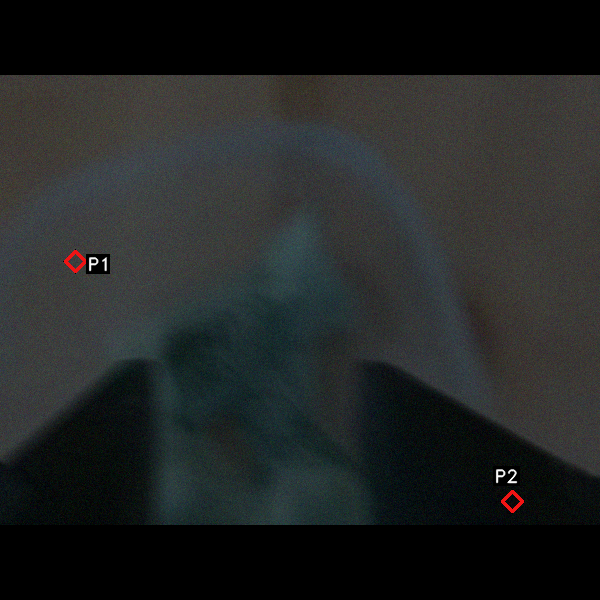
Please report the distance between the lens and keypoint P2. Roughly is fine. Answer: 7 centimeters
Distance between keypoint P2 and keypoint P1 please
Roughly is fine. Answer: 16 centimeters
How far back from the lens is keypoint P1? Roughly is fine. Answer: 21 centimeters
